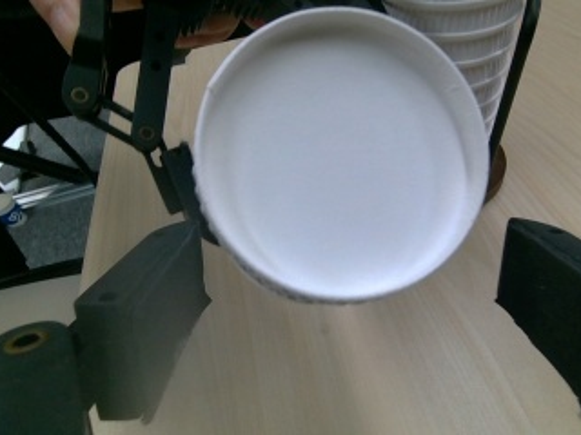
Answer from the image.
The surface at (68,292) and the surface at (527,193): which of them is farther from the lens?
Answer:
Of the pair the surface at (68,292) and the surface at (527,193), the one farther out is the surface at (68,292).
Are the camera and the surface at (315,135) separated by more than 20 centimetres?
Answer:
no
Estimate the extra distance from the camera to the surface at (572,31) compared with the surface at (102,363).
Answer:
The distance from the camera to the surface at (572,31) exceeds that to the surface at (102,363) by 33.1 centimetres.
